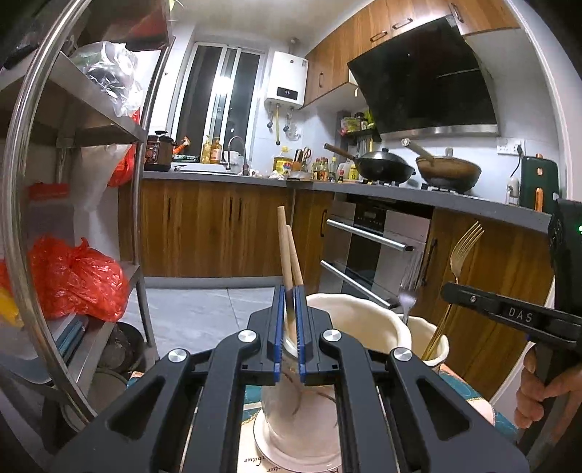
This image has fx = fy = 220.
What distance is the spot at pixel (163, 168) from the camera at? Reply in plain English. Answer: Around 1320mm.
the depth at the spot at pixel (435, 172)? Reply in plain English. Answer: That's 736mm.
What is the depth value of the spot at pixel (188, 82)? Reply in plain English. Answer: Looks like 1615mm.
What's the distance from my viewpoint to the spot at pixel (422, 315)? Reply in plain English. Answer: Depth: 600mm.
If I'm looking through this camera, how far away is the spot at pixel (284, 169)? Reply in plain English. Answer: Around 1869mm.
